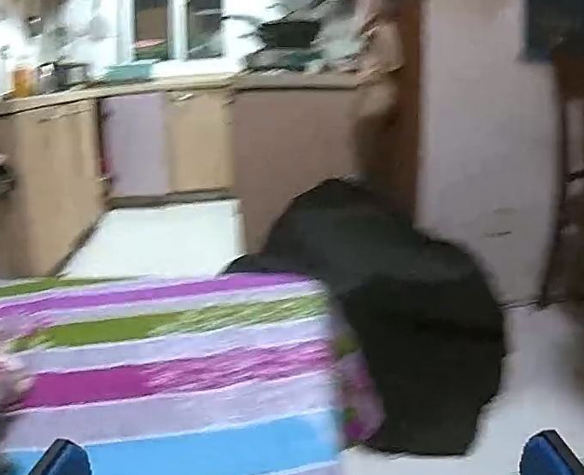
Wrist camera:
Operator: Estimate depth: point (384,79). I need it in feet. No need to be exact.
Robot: 5
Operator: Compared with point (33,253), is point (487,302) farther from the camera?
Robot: Nope
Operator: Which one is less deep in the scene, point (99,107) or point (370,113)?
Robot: point (370,113)
